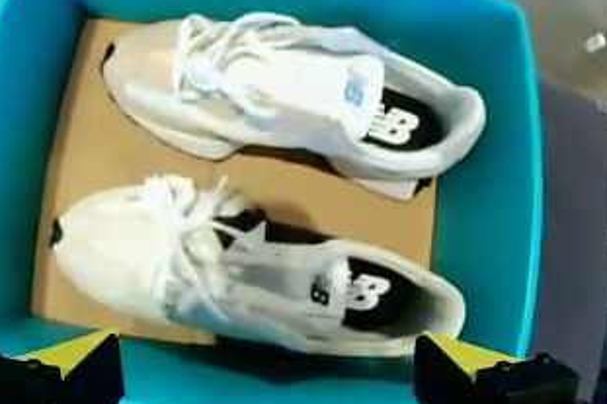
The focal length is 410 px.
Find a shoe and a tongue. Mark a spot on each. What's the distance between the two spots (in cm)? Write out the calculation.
Shoe: pixel (168, 250), depth: about 24.1 cm
Tongue: pixel (336, 88), depth: about 25.5 cm
Difference in the image plane: about 14.5 cm
Depth difference = 25.5 - 24.1 = 1.4 cm
Distance = sqrt(difference in the image plane^2 + depth difference^2) = sqrt(14.5^2 + 1.4^2) = 14.6 cm
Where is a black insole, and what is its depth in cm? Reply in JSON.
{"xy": [406, 123], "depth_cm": 31.3}
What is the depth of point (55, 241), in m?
0.264
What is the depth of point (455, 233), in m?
0.328
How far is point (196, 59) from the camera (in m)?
0.258
